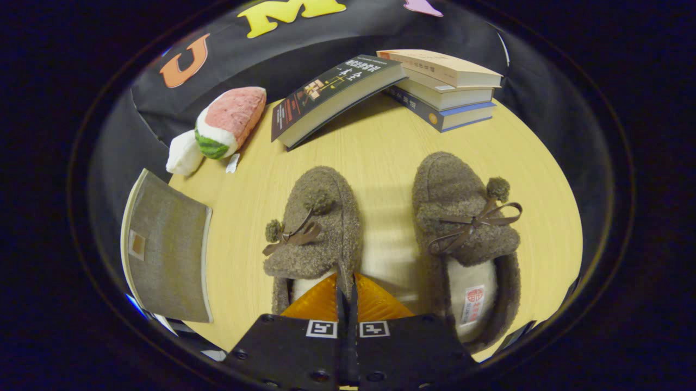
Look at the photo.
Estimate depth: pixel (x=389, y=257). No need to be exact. 16 centimeters
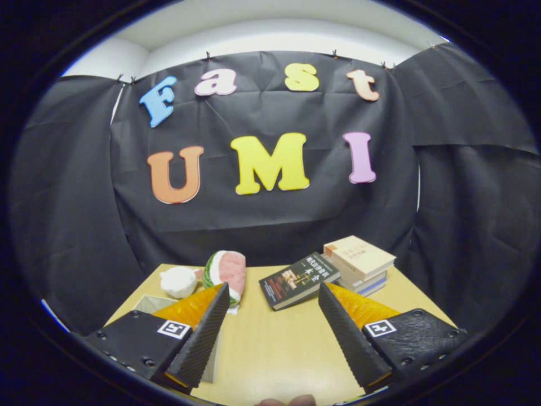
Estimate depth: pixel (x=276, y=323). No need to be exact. 44 centimeters
